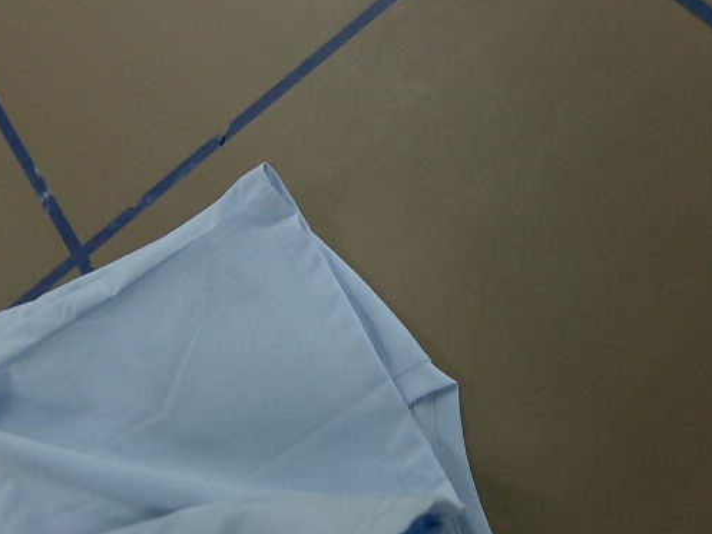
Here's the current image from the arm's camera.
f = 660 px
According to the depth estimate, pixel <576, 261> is 359 mm from the camera.
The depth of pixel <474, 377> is 355 mm.
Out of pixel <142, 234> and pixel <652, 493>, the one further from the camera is pixel <142, 234>.
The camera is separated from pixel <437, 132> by 405 mm.
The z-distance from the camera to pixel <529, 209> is 374 mm.
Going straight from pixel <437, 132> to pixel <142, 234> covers 206 mm.
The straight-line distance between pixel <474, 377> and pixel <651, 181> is 143 mm.
